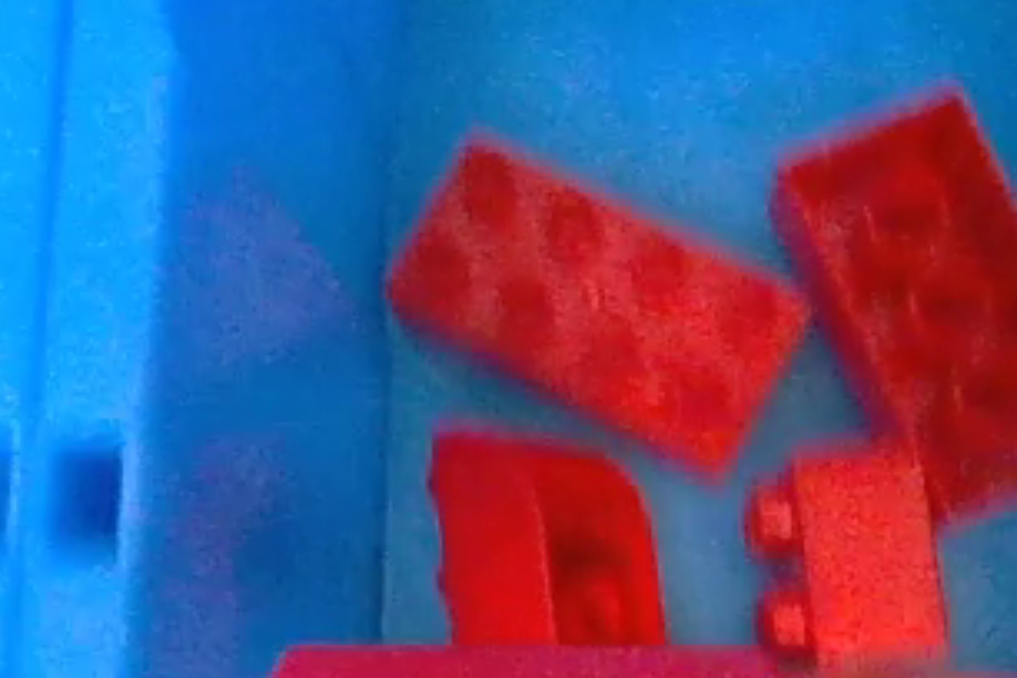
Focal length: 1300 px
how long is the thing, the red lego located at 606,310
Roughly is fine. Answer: 65mm
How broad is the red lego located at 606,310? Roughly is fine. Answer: 33mm
